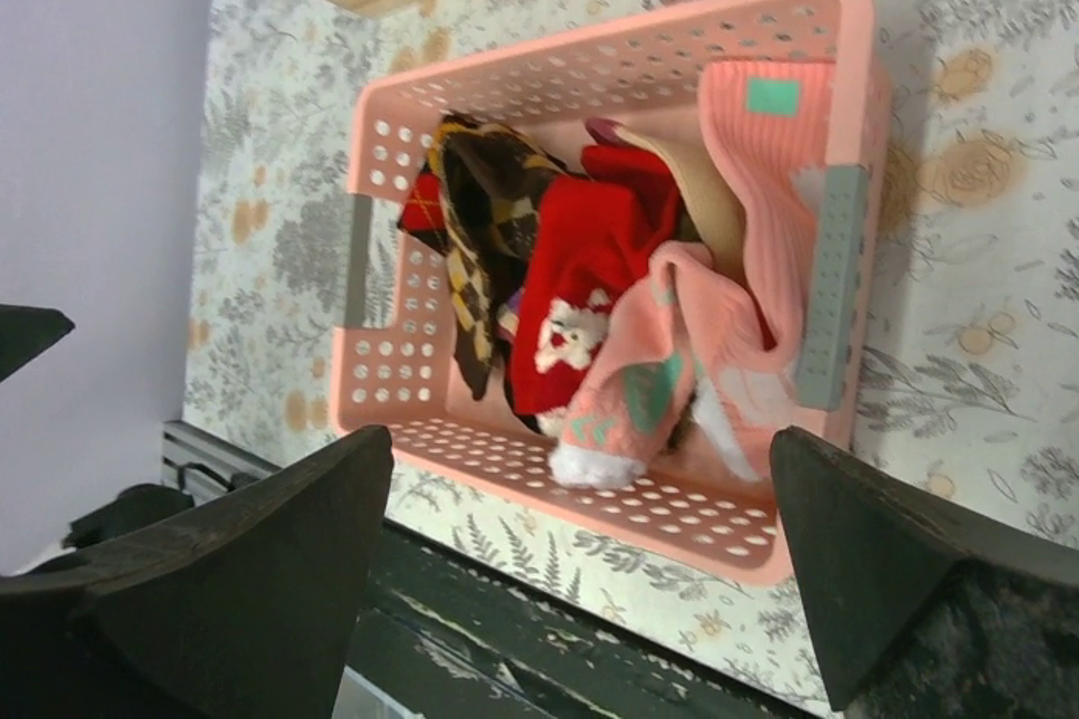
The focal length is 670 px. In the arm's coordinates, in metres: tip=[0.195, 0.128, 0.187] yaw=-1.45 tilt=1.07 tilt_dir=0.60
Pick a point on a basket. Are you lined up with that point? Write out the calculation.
Basket: pixel (617, 68)
Where the gripper would land if lowered straight down: (851, 403)
Offset right in the picture ≈ -0.088 m
Offset up in the picture ≈ 0.154 m
Picture right, in the arm's axes = (cos(yaw), sin(yaw)) = (cos(-1.45), sin(-1.45)) = (0.121, -0.993)
Picture up, in the arm's axes = (-sin(yaw), cos(yaw)) = (0.993, 0.121)
Move = offset right × picture right + offset up × picture up = -0.088 × (0.121, -0.993) + 0.154 × (0.993, 0.121) = (0.142, 0.106) m
Goal = tip + move = (0.195, 0.128) + (0.142, 0.106) = (0.337, 0.234) m
Distance to move = √(0.142² + 0.106²) = 0.177 m
Lined up (within 0.02 m)? 0.177 ≥ 0.02, so no
